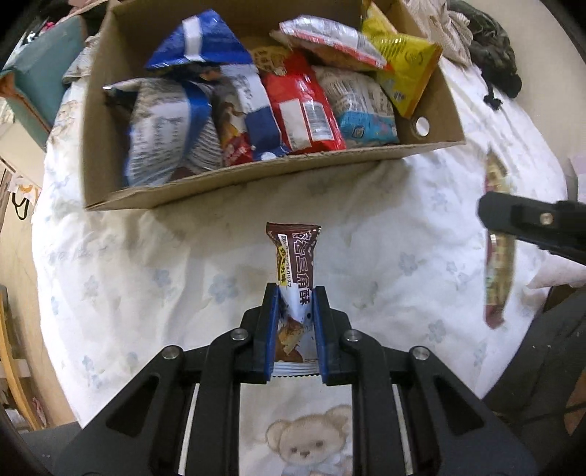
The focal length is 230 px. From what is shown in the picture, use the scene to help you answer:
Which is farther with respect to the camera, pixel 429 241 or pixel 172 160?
pixel 429 241

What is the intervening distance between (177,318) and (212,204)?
99 millimetres

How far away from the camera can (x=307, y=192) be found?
198 mm

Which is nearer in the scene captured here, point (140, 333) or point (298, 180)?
point (140, 333)

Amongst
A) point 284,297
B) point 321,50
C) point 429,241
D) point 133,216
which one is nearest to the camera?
point 284,297

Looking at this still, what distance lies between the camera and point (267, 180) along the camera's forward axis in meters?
0.198

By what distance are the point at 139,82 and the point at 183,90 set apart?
0.034m

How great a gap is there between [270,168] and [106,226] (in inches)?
6.82

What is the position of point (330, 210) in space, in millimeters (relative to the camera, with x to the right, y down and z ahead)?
(31, -21, 195)

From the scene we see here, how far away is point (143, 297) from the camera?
0.489 feet

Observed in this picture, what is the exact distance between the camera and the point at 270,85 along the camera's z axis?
0.465 ft

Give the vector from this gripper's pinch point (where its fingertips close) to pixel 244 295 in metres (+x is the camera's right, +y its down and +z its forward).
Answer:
(-0.038, 0.011, 0.033)

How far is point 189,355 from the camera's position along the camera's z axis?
69mm

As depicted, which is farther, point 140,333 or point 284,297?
point 140,333

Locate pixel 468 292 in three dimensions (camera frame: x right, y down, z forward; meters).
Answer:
(0.181, 0.060, 0.177)

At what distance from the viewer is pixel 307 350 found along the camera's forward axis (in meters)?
0.108

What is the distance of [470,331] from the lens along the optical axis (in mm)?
162

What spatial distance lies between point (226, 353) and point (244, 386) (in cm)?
10.2

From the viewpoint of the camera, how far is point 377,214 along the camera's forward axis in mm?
199

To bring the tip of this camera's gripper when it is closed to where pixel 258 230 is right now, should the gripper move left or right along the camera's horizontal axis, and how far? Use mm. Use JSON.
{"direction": "left", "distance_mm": 29}

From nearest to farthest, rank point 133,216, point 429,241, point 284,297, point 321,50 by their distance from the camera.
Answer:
point 284,297
point 321,50
point 133,216
point 429,241

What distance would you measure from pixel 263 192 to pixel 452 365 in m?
0.247

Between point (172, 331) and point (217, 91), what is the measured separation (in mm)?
194

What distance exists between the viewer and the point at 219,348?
70mm

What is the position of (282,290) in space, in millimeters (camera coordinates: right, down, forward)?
(-6, 29, 113)

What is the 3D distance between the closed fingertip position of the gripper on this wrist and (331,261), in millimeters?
60

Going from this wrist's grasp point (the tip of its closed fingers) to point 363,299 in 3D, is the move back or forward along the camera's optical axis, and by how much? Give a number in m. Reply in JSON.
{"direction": "forward", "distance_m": 0.041}
